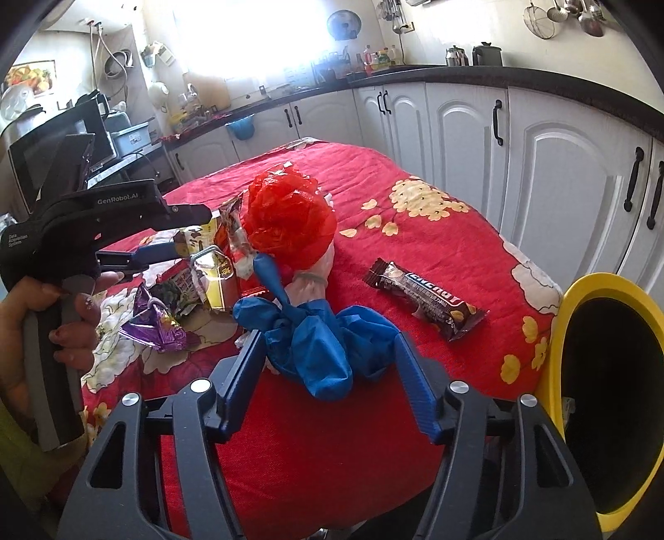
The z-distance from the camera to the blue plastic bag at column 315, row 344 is 9.7 centimetres.
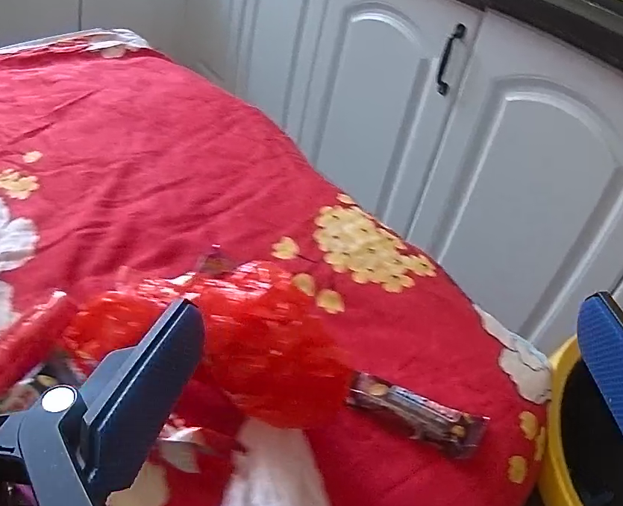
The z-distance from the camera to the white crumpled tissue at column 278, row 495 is 16.9 centimetres.
